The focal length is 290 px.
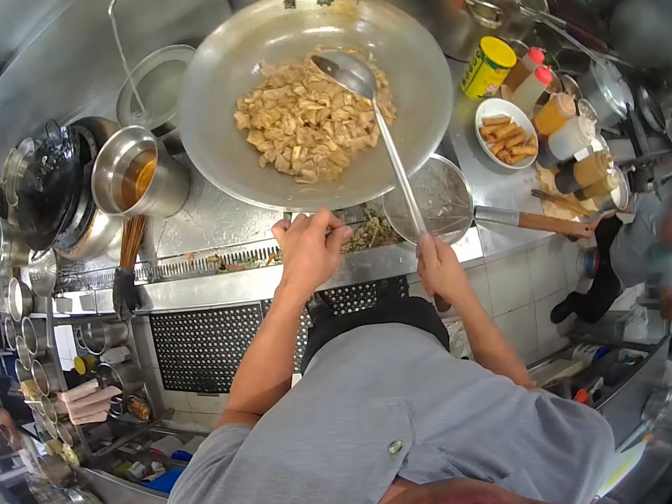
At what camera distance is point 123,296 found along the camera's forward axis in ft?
2.101

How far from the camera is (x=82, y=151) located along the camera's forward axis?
602 mm

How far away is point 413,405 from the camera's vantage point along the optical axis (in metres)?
0.231

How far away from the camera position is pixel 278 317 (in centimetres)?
38.4

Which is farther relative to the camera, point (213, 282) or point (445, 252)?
point (213, 282)

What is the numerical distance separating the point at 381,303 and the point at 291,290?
3.228 feet

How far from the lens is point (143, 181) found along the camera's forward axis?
0.681m

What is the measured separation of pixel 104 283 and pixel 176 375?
0.892 metres

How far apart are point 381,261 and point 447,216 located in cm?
21.7

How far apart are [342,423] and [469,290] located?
30.4 cm

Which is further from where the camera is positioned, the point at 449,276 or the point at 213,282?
the point at 213,282

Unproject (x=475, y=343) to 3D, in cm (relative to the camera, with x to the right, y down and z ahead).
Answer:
(22.4, 14.8, 40.8)

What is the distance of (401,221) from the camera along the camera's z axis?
63.5 cm

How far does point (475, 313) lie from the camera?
409mm

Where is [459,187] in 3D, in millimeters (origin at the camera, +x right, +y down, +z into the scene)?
(313, -154, 669)

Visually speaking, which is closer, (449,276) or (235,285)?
(449,276)

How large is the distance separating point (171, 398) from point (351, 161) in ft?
5.629

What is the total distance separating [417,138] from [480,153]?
27.8 centimetres

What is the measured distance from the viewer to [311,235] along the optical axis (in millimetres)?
389

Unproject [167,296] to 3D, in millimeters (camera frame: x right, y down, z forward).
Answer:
(-462, 133, 702)

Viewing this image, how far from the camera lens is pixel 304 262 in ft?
1.272
